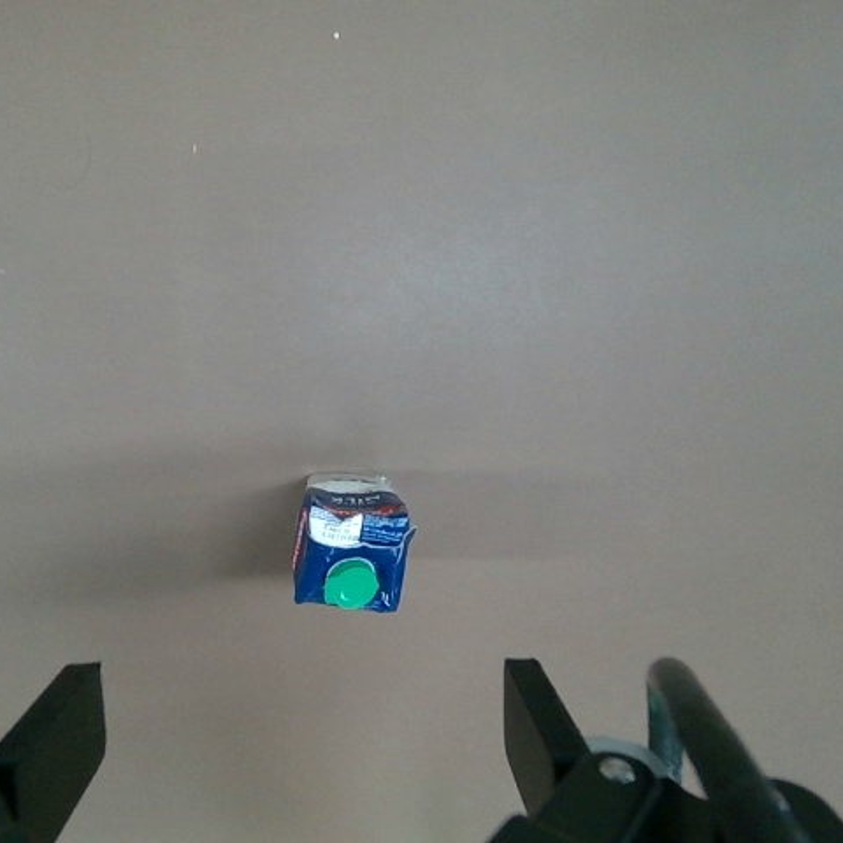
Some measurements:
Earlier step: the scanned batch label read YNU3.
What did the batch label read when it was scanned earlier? The batch label read YNU3.
What is the fingertip distance to the milk at (352, 561) (metres)? Digits only. 0.263
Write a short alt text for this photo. Small blue carton on a plain surface
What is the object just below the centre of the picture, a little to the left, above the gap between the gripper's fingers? It is a small blue drink carton with a green cap.
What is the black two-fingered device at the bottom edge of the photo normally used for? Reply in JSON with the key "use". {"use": "gripping and picking up objects"}
